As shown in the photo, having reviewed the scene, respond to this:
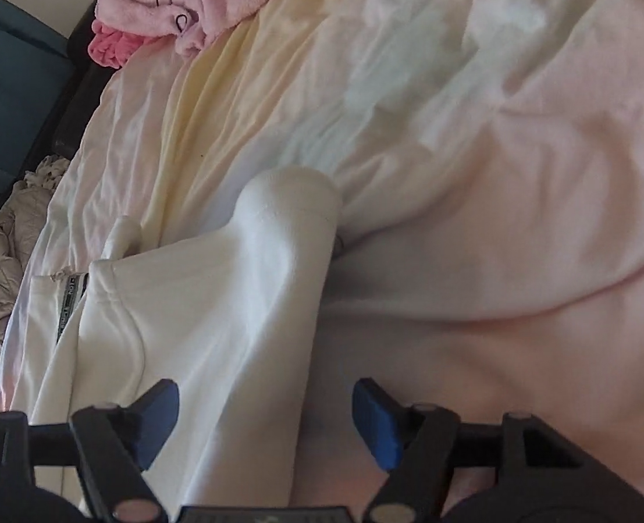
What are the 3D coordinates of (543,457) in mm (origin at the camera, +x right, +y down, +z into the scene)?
(47, 39, 74)

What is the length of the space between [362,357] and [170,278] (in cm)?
11.8

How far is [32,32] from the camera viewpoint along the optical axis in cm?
136.7

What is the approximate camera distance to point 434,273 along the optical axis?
16.6cm

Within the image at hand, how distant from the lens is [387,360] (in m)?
0.164

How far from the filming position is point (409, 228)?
18.3 centimetres

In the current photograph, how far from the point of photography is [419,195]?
183mm

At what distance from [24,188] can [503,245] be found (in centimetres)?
131.2

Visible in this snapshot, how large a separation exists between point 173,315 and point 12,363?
1.248ft

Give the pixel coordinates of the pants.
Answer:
[249,271]

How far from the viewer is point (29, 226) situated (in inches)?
38.54

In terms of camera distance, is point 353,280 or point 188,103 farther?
point 188,103

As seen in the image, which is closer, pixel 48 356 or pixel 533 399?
pixel 533 399

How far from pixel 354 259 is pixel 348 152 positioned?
6.3 centimetres

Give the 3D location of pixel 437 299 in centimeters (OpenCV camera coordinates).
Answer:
(4.4, 1.4, 16.0)

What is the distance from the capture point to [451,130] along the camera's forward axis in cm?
19.0

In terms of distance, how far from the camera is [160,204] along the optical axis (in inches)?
13.38

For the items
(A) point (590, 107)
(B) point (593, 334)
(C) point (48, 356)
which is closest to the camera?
(B) point (593, 334)
